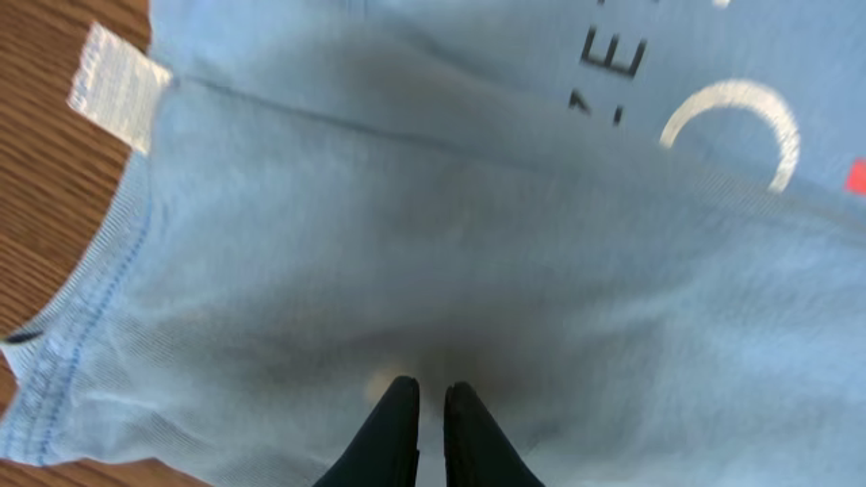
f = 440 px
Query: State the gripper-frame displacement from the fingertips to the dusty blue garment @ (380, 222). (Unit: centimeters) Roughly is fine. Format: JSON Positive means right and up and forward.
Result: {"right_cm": -1, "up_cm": 3, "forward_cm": 4}
